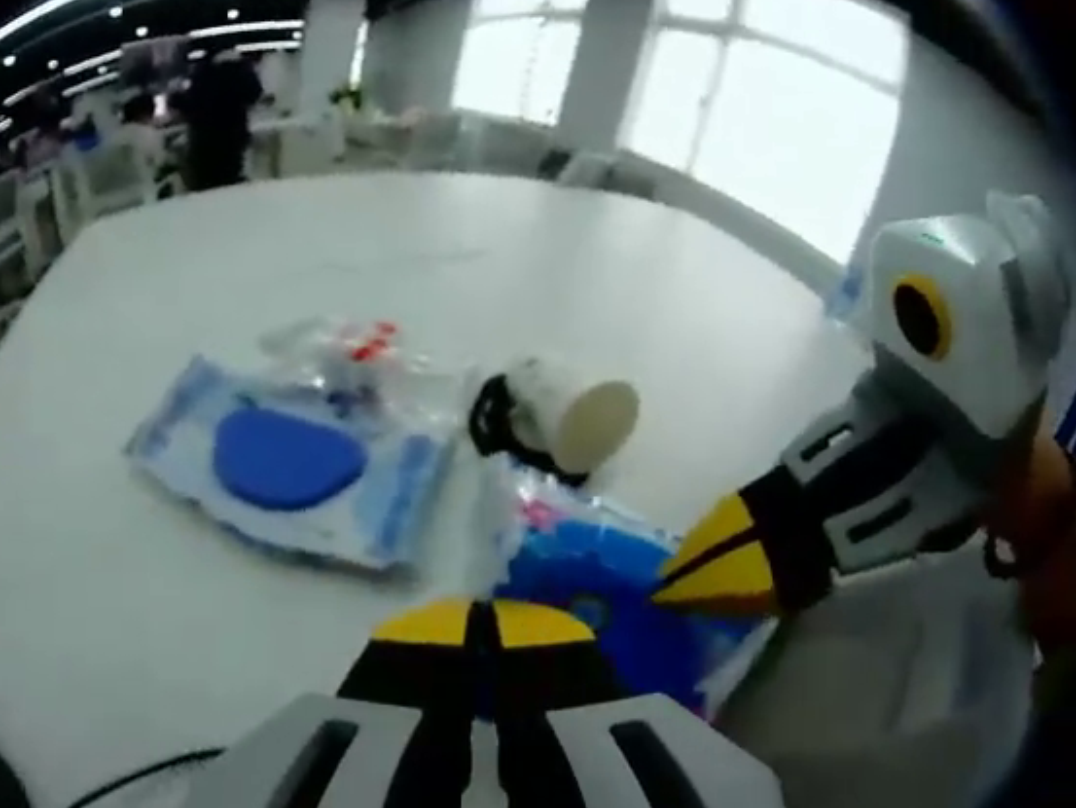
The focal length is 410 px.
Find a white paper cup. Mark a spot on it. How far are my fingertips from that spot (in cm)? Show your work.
Where the fingertips would meet: at (470, 583), depth ≈ 12.4 cm
White paper cup: at (567, 415), depth ≈ 24.2 cm
Forward = object depth - fingertip depth = 24.2 - 12.4 = 11.8 cm
Right of the fingertips ≈ 5.5 cm
Down from the fingertips ≈ -5.5 cm
Straight-line distance = √(forward² + right² + down²) = √(11.8² + 5.5² + (-5.5)²) = 14.1 cm
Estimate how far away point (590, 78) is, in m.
2.149
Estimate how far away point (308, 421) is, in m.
0.270
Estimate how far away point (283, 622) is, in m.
0.179
